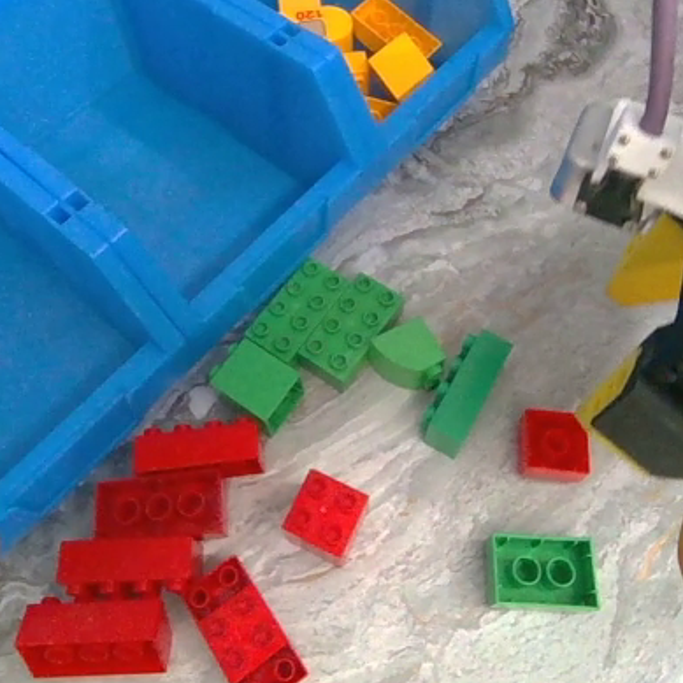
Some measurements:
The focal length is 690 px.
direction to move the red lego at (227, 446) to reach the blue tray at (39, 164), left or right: left
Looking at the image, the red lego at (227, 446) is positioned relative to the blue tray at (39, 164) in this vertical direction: down.
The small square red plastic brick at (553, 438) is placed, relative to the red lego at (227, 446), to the right in this shot.
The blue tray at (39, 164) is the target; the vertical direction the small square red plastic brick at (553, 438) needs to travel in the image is up.
